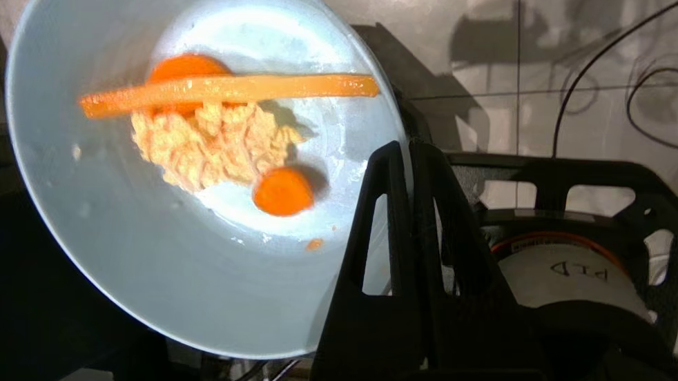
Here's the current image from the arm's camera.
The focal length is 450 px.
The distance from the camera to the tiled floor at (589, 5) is 0.64 m.
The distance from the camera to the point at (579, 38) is 0.66 m.
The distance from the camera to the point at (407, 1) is 0.70 m.
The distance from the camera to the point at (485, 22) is 0.69 m.
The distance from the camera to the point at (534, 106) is 0.72 m.
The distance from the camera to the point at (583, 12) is 0.65 m.
